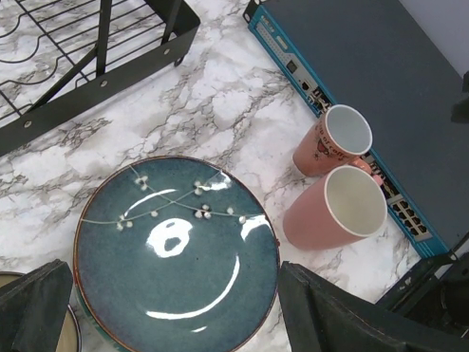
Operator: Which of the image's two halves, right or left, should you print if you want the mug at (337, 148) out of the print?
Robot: left
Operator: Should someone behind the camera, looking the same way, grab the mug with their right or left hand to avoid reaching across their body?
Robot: right
